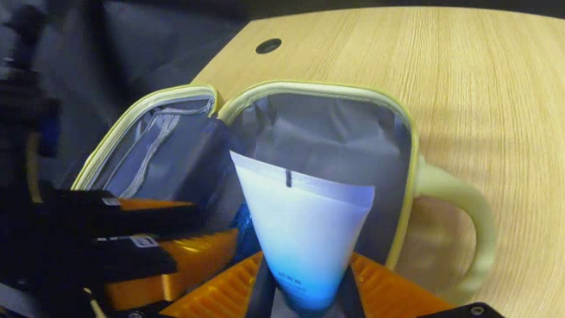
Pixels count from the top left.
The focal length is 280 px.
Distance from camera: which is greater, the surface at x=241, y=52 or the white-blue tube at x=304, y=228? The surface at x=241, y=52.
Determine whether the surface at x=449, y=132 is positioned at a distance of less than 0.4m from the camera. Yes.
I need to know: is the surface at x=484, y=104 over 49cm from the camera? No.
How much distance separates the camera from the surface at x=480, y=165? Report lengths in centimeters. Approximately 20.9cm.
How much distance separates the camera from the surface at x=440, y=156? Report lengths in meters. Approximately 0.232m.
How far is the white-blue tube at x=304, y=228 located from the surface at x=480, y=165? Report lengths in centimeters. Approximately 21.0cm.
